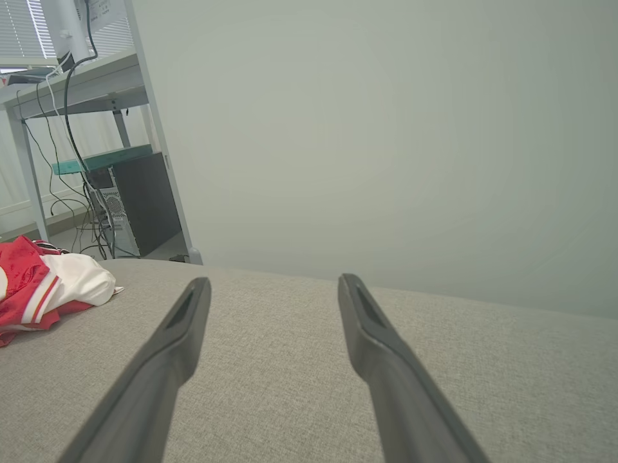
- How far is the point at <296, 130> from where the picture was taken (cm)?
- ~64.6cm
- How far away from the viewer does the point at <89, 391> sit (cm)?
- ~22.6cm
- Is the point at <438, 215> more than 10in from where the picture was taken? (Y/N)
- Y
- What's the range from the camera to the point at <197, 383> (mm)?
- ~230mm
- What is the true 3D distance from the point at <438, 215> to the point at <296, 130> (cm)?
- ~30.9cm
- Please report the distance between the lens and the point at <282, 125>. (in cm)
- ~65.4cm
